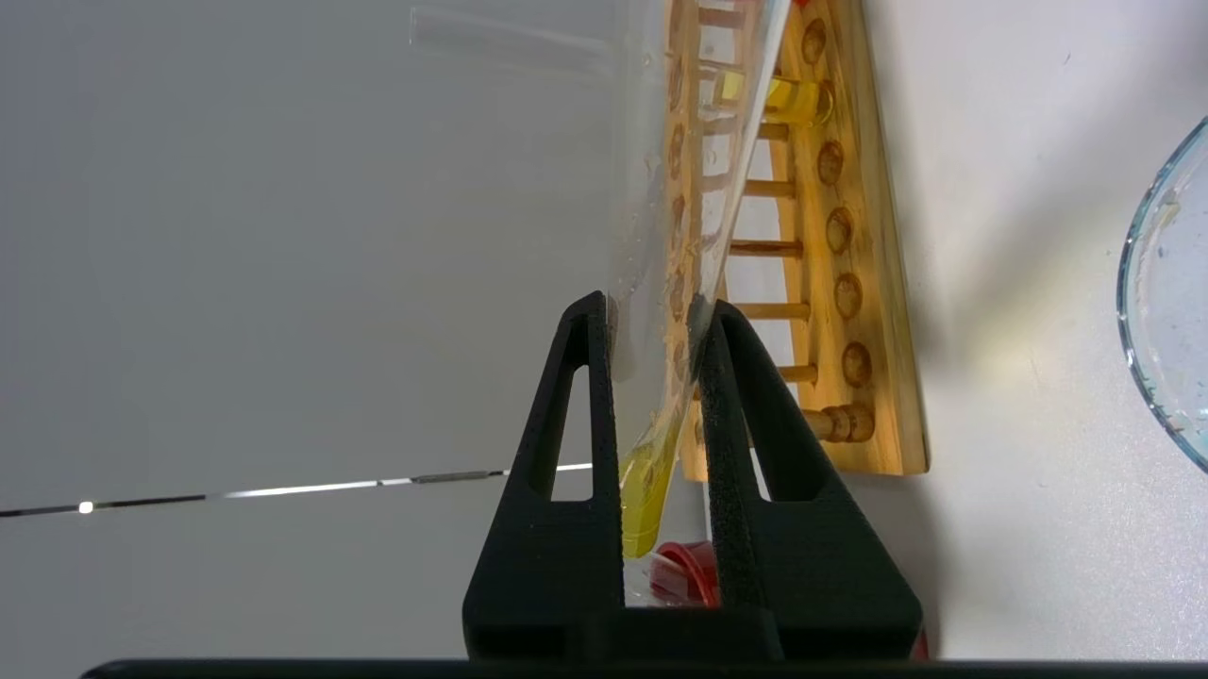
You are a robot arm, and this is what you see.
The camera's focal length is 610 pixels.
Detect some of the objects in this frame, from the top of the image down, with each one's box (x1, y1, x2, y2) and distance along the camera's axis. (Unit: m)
wooden test tube rack: [668, 0, 930, 481], 0.257 m
clear glass dish: [1116, 119, 1208, 472], 0.128 m

